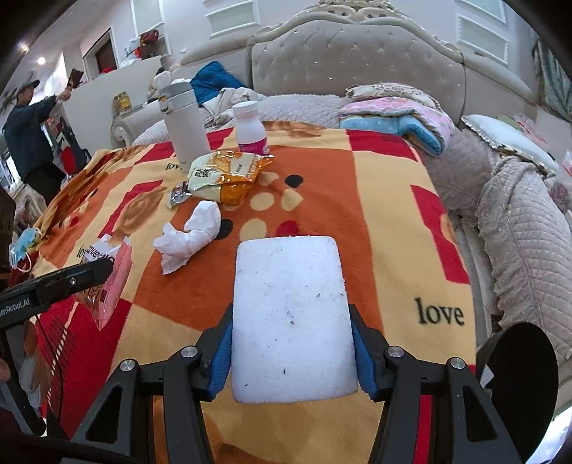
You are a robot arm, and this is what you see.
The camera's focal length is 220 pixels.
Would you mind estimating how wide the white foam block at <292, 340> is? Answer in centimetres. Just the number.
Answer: 5.5
